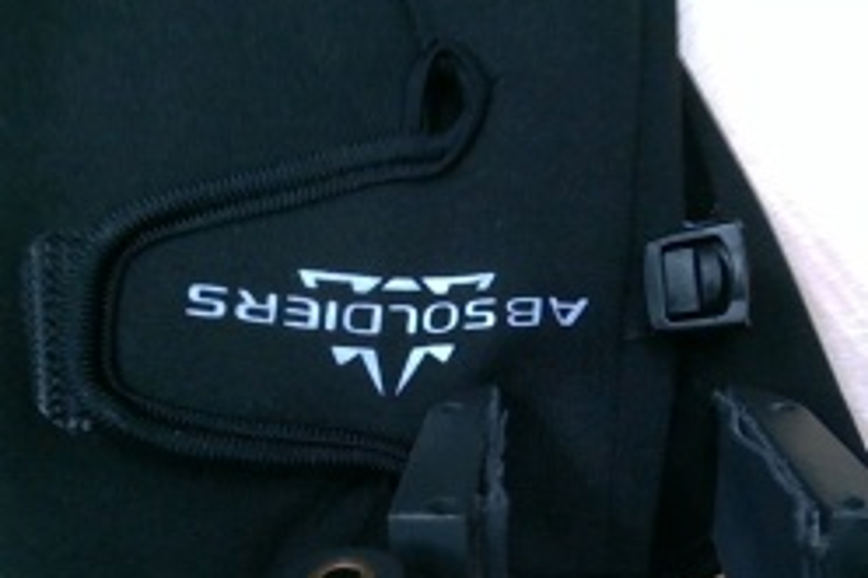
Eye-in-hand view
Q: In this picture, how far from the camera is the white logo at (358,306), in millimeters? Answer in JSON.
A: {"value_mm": 96}
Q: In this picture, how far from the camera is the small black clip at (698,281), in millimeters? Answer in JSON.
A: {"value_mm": 95}
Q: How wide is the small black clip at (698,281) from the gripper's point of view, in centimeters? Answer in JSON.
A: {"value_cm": 1.2}
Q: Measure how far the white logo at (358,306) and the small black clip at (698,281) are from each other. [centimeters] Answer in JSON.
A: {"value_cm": 4.3}
